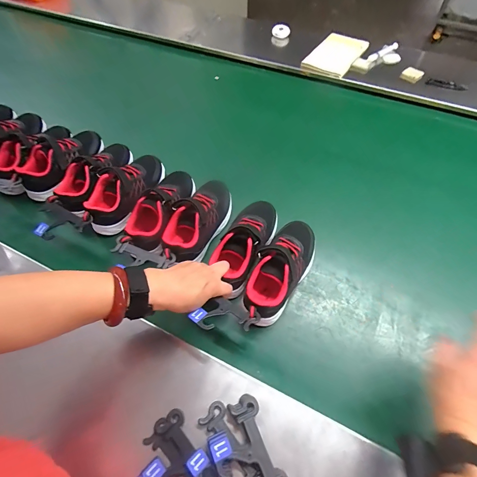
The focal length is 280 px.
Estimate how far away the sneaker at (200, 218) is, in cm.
52.1
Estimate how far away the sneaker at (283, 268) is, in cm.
47.2
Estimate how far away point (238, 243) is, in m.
0.464
